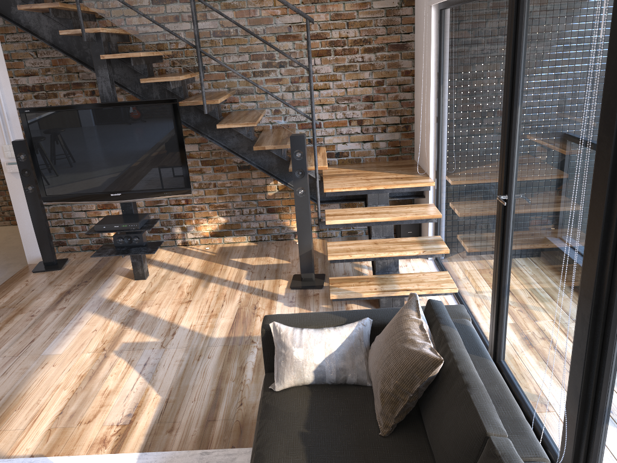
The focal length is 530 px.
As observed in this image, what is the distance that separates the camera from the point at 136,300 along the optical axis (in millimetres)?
4259

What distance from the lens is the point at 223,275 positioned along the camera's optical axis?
4.62 metres

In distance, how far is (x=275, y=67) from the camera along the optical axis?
3.88 metres

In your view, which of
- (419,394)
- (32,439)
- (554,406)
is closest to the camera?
(419,394)

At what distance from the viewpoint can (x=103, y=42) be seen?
4.01 m

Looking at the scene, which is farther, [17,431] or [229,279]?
[229,279]

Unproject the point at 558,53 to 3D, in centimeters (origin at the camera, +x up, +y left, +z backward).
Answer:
(74, -100, -214)

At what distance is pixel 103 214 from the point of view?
17.3 feet

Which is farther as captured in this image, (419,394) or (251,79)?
(251,79)

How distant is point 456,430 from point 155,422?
171 centimetres

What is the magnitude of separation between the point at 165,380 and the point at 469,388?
1974 millimetres

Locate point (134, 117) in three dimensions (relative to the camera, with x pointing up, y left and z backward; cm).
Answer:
(92, 131, -401)

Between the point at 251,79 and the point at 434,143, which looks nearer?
the point at 251,79

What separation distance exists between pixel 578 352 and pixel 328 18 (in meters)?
3.64

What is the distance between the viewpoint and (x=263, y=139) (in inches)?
175

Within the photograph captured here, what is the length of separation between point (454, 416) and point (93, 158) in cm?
340

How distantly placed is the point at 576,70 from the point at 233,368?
2.39m

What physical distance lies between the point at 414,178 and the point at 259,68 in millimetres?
1515

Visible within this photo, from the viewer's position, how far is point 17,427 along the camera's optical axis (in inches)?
113

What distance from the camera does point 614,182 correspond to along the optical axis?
1.72 m

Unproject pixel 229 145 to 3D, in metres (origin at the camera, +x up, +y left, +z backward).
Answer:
(0.81, 0.68, -4.58)

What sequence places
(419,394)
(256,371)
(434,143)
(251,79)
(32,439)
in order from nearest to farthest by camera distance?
(419,394) → (32,439) → (256,371) → (251,79) → (434,143)

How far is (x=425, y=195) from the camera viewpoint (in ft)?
15.2
